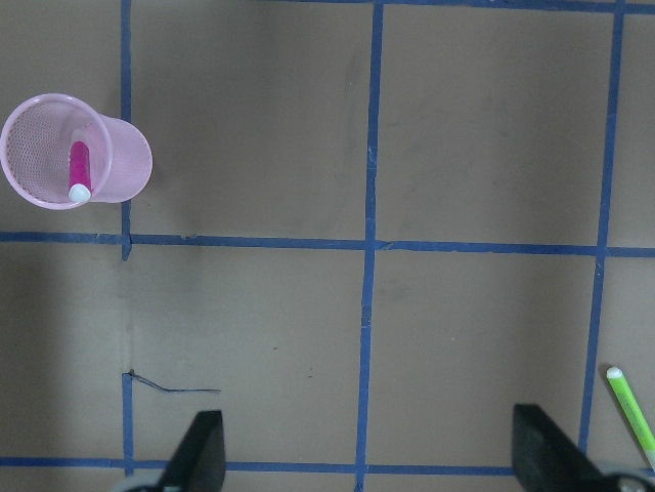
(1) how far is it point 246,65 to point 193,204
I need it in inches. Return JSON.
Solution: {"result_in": 6}
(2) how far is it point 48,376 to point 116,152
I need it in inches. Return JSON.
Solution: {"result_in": 10}
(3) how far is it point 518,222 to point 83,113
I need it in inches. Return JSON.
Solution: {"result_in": 16}
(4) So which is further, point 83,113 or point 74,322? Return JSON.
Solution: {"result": "point 74,322"}
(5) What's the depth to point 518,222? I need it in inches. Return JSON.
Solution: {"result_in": 19}
